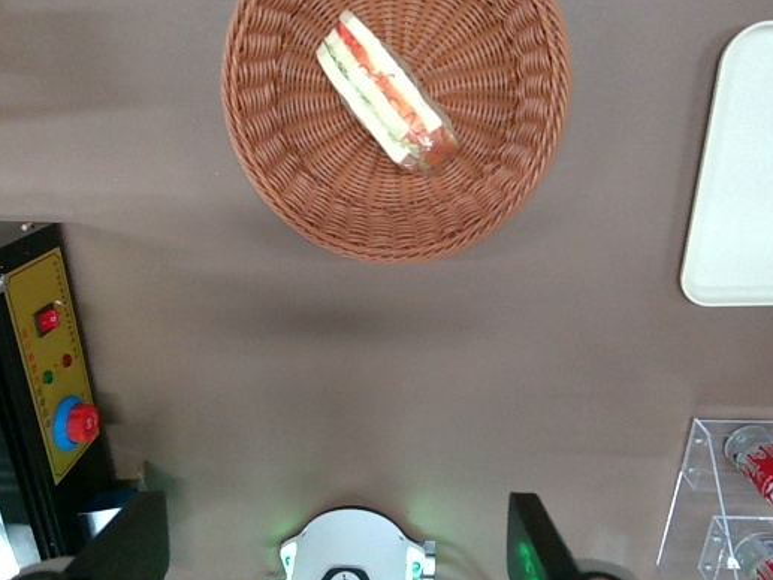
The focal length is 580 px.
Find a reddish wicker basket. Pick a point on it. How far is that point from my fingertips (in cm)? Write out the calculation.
Where the fingertips would meet: pixel (342, 501), depth ≈ 16.3 cm
Reddish wicker basket: pixel (290, 174), depth ≈ 54.7 cm
Forward = object depth − fingertip depth = 54.7 − 16.3 = 38.4 cm
Right of the fingertips ≈ -7.7 cm
Down from the fingertips ≈ -18.6 cm
Total distance = √(forward² + right² + down²) = √(38.4² + (-7.7)² + (-18.6)²) = 43.4 cm
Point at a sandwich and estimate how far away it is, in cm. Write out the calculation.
Pixel: (385, 90)
Edge pixels: (355, 117), (408, 73)
Span in pixels = √((408 − 355)² + (117 − 73)²) = 69 px
True span ≈ 5.2 cm
Distance = focal length × true span ÷ span in pixels = 580 × 5.2 ÷ 69 = 43.7 cm
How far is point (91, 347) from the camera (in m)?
0.660
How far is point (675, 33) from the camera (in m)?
0.511
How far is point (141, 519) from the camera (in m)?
0.133
